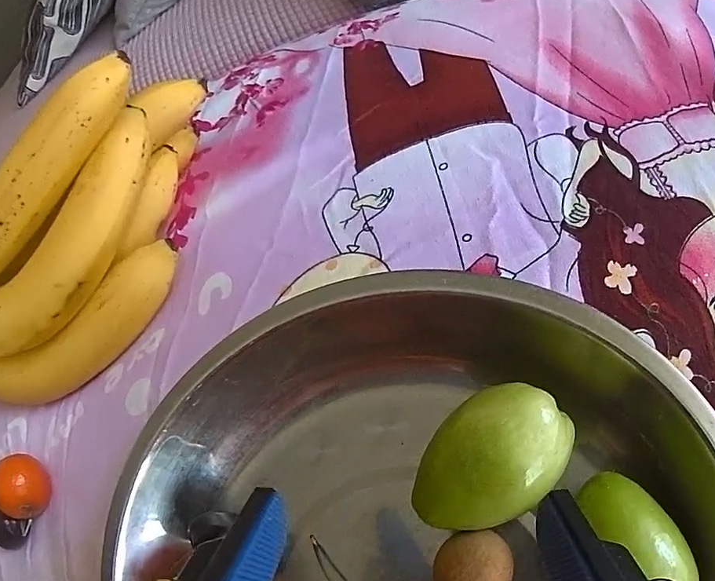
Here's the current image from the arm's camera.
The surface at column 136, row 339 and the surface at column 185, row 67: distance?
Roughly 0.247 m.

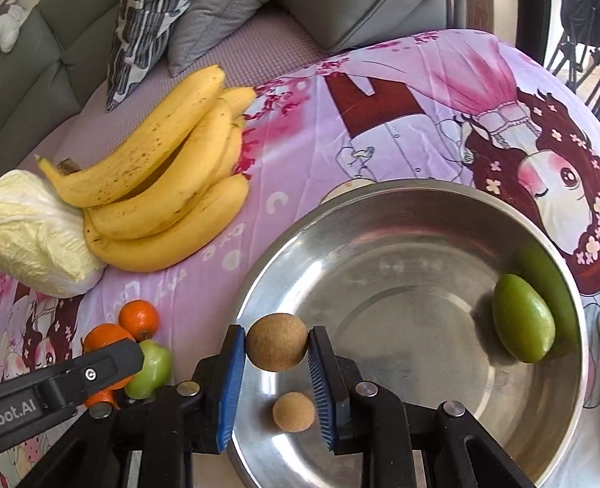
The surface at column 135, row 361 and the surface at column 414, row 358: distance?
Roughly 0.162 m.

